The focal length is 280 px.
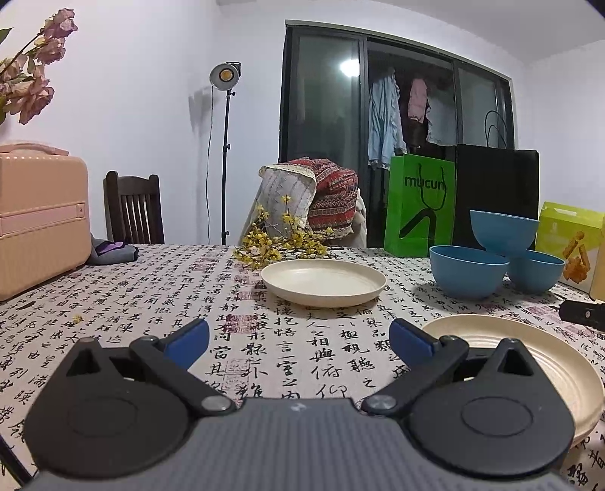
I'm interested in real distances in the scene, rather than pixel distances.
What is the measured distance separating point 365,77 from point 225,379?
2.466m

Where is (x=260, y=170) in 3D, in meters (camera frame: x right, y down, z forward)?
(-0.199, -0.413, 1.398)

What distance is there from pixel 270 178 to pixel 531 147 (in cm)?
285.8

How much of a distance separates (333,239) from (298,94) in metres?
1.407

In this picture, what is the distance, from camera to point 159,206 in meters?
1.183

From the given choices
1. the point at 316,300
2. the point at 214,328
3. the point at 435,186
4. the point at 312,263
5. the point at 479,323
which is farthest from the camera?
the point at 435,186

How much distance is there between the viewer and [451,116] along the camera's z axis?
2677 mm

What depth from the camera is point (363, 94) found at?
2.048 meters

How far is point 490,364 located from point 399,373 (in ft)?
0.623

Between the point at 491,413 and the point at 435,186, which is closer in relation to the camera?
the point at 491,413

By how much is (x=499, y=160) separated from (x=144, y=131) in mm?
1361

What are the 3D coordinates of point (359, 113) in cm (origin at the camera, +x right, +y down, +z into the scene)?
(49.4, -113.5, 210.0)

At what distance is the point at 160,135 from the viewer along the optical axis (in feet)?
4.053

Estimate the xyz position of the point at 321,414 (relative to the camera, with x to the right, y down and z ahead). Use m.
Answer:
(0.005, 0.037, 0.056)

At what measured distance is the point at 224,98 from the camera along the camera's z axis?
68.19 inches

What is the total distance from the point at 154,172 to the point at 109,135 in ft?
1.498

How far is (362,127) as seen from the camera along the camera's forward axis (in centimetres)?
213.2

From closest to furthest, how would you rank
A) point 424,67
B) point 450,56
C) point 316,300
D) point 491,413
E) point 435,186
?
point 491,413, point 316,300, point 435,186, point 450,56, point 424,67

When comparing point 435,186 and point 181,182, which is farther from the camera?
point 181,182

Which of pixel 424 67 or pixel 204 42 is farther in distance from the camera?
pixel 424 67

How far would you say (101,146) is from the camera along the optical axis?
2.416ft

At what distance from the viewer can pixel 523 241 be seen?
0.395 m

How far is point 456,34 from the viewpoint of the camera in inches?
73.38
